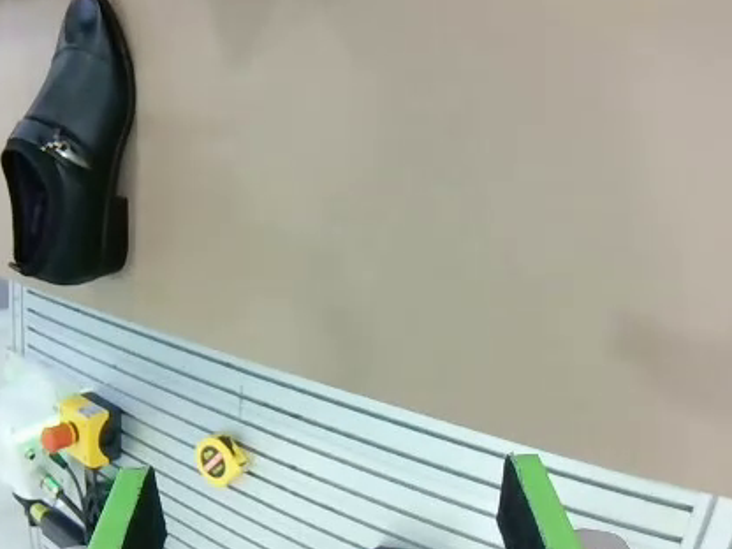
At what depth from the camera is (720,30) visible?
0.977 ft

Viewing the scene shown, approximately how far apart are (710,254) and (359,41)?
0.259m

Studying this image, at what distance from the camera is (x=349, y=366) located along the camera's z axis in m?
0.449

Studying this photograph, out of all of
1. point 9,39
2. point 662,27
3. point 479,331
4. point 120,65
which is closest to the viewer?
point 662,27

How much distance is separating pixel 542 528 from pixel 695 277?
0.265m

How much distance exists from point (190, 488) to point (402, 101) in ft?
1.913

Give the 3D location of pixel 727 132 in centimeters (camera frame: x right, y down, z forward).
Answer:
(19.7, -7.7, 30.5)

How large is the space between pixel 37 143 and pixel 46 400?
0.516 meters

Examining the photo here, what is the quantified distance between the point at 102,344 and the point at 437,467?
0.503 meters

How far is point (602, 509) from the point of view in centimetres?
49.6

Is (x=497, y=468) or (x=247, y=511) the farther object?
(x=247, y=511)

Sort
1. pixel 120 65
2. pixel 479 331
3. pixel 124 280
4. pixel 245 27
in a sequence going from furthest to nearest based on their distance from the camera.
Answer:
1. pixel 124 280
2. pixel 120 65
3. pixel 245 27
4. pixel 479 331

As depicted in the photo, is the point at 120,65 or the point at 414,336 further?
the point at 120,65

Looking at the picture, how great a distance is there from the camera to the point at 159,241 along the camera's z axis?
535 millimetres

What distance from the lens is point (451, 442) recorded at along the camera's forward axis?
56.8 centimetres

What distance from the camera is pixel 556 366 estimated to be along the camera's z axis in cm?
37.2

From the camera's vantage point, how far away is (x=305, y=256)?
458 mm

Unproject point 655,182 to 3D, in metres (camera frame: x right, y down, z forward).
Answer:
(0.161, -0.052, 0.330)

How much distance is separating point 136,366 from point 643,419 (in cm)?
64.4

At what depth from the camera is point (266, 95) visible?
18.03 inches

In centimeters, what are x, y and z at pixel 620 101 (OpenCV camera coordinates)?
(14.4, -9.7, 33.4)

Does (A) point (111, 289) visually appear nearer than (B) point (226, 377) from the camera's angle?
Yes

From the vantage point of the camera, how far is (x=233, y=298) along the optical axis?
49.8 cm
